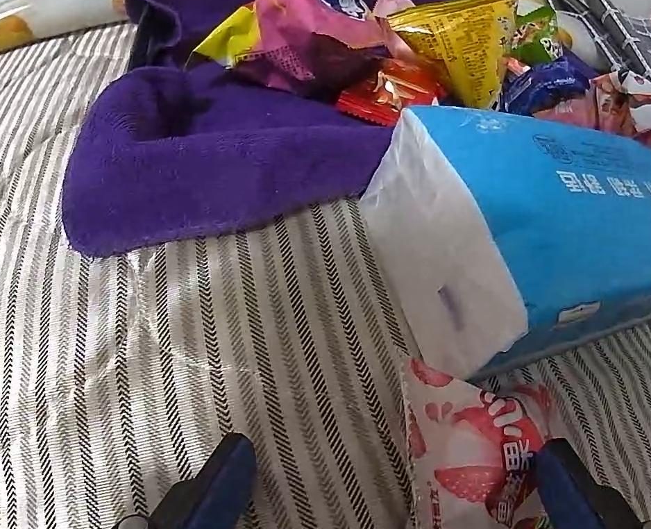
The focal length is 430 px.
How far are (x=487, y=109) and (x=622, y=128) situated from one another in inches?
3.10

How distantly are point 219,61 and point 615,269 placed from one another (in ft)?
0.613

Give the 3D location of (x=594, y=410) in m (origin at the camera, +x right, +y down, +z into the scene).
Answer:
(0.106, 0.056, 0.138)

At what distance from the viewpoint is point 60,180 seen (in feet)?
0.552

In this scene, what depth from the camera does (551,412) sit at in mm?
124

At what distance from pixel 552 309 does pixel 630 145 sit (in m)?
0.128

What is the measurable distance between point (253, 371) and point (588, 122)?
0.230 m

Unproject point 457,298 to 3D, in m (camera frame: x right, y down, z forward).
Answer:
(0.038, 0.009, 0.120)

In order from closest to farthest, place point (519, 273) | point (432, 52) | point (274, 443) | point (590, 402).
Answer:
point (519, 273) → point (274, 443) → point (590, 402) → point (432, 52)

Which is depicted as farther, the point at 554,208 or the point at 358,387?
the point at 358,387

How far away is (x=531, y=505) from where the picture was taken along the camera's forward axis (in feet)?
0.304

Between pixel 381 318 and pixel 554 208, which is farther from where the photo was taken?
pixel 381 318

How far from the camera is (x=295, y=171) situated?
151 mm

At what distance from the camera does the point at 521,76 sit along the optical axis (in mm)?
247

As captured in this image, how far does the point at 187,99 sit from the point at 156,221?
77 mm

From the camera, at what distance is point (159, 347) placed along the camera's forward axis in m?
0.132

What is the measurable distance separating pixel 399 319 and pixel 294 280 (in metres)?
0.040

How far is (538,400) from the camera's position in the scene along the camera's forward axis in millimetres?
117

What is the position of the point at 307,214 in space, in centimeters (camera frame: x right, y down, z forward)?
(-0.8, -2.0, 17.3)

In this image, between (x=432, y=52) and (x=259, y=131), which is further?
(x=432, y=52)

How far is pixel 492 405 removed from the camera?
10.9cm

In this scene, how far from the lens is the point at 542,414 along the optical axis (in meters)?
0.113

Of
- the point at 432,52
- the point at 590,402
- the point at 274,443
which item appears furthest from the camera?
the point at 432,52
